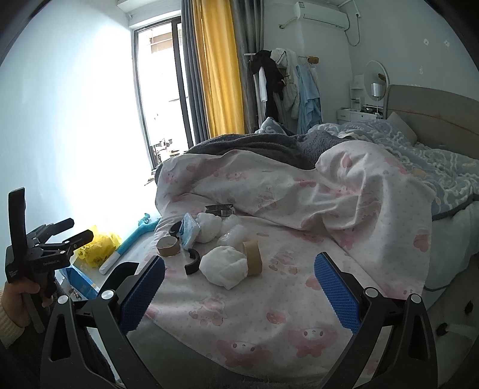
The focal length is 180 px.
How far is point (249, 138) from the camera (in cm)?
56.6
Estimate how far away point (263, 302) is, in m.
0.230
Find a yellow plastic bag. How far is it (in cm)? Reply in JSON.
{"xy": [95, 251], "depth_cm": 85.2}
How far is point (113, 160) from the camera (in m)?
1.451
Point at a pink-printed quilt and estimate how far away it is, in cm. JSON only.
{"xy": [359, 208], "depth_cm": 24.9}
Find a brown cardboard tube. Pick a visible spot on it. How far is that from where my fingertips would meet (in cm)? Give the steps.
Where the fingertips would meet: at (240, 252), depth ≈ 12.9 cm
Brown cardboard tube: at (250, 247), depth ≈ 28.1 cm
Forward = object depth − fingertip depth = 28.1 − 12.9 = 15.2 cm
Right of the fingertips ≈ 1.7 cm
Down from the fingertips ≈ 3.5 cm
Distance = √(forward² + right² + down²) = √(15.2² + 1.7² + 3.5²) = 15.7 cm
